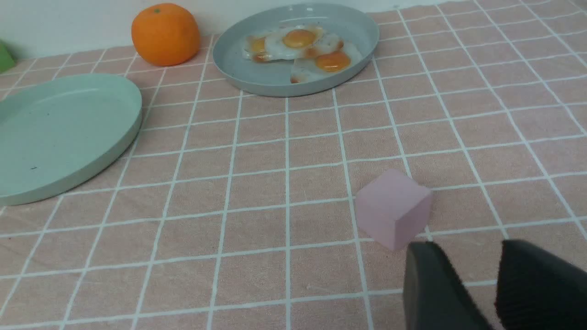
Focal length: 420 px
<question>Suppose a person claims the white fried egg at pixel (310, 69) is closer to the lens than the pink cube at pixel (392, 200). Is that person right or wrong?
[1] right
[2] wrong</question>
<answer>2</answer>
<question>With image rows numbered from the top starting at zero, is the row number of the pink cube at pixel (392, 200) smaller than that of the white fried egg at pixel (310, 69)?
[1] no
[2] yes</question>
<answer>1</answer>
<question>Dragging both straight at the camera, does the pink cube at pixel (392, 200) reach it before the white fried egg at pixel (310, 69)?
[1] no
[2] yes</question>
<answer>2</answer>
